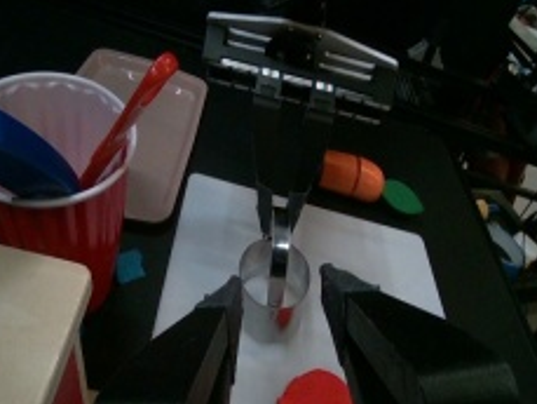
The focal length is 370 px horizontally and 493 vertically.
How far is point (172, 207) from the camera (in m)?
0.336
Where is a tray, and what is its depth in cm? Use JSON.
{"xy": [148, 125], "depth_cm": 40.5}
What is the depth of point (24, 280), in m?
0.154
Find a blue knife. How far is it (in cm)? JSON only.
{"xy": [8, 149], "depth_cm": 14.2}
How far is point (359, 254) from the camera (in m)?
0.375
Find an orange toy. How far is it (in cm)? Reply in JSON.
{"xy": [350, 172], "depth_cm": 40.2}
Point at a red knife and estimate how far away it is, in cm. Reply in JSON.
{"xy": [134, 104], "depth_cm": 16.5}
